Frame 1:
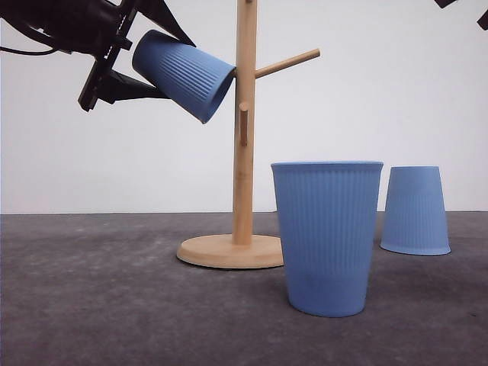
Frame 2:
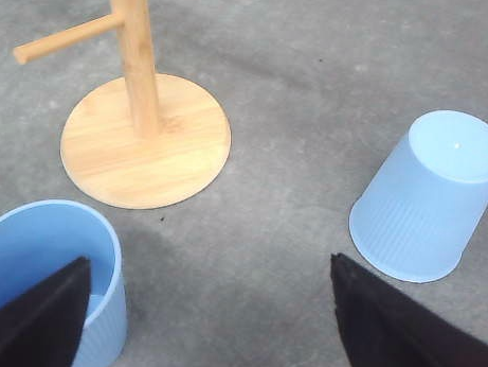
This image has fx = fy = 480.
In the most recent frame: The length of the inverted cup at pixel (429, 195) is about 13 centimeters.
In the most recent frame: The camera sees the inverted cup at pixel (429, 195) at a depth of 29 centimeters.
